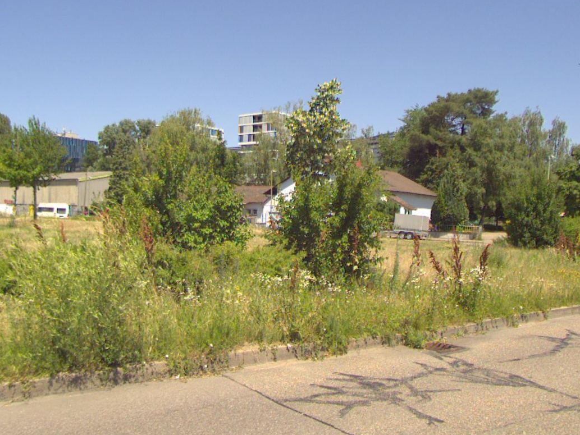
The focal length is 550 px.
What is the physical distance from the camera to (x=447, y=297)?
30.0ft

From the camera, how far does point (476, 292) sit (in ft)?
30.2

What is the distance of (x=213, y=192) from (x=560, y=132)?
8435 centimetres

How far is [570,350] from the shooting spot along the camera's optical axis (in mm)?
7256

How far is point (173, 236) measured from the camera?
1124 cm

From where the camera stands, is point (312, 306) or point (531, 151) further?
point (531, 151)

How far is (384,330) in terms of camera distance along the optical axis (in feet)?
24.6

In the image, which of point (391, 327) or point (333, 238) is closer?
point (391, 327)

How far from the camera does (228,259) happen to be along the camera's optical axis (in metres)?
9.06

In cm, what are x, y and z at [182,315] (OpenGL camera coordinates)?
(-124, -107, -623)

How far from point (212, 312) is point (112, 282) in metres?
1.69

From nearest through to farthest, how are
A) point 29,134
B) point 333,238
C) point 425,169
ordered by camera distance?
1. point 333,238
2. point 29,134
3. point 425,169

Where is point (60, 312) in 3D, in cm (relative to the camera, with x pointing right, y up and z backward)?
(-216, -87, -503)

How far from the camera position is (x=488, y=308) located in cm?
924

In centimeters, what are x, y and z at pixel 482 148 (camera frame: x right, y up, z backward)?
(2531, 881, -7652)

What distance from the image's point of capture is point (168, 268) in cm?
786

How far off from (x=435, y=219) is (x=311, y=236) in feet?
136

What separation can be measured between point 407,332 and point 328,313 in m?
1.35

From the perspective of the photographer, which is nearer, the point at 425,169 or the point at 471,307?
the point at 471,307

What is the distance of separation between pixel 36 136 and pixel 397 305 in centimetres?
3633

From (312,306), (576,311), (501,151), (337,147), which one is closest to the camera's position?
(312,306)

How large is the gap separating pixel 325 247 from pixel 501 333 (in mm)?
3245

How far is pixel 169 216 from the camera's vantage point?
1075cm
